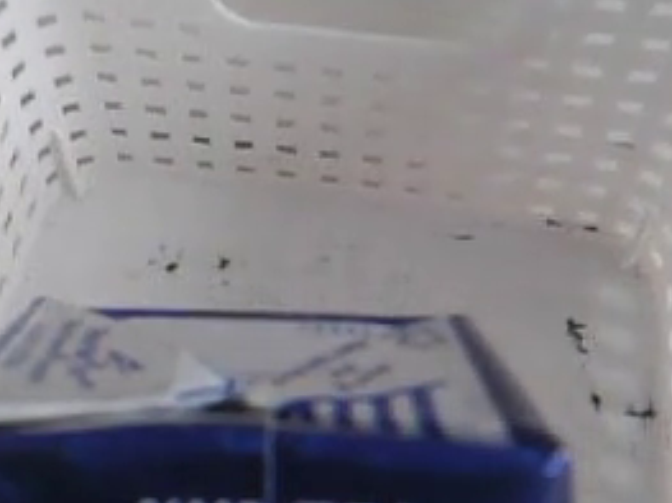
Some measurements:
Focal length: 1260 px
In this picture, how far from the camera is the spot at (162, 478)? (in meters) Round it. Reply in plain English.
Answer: The depth of the spot at (162, 478) is 0.08 meters.
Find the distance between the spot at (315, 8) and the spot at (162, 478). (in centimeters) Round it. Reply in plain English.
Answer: The direct distance between the spot at (315, 8) and the spot at (162, 478) works out to 16 centimeters.
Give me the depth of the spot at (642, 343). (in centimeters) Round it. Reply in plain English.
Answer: From the viewpoint of this photo, the spot at (642, 343) is 25 centimeters away.
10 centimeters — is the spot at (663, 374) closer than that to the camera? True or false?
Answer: False
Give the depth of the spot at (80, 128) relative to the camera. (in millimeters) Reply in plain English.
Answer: The distance from the camera to the spot at (80, 128) is 254 millimeters.
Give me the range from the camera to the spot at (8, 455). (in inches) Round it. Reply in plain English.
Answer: Measured from the camera, the spot at (8, 455) is 3 inches away.
